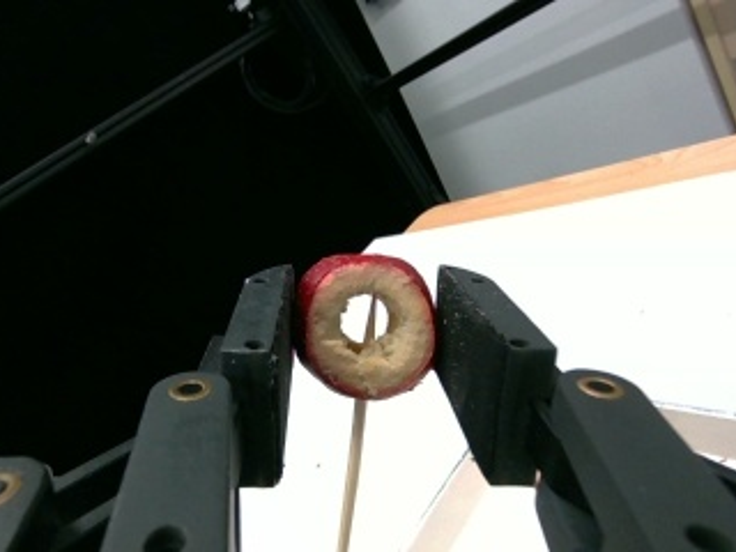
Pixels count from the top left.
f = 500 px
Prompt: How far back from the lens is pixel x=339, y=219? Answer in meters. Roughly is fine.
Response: 1.44 meters

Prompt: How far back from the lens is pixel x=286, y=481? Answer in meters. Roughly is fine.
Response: 0.34 meters

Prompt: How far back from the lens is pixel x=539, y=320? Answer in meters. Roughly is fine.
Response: 0.33 meters

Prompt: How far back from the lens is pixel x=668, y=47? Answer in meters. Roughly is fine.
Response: 1.27 meters

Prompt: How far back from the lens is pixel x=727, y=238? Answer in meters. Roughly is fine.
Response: 0.30 meters

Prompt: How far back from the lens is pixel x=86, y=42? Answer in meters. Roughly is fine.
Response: 1.05 meters

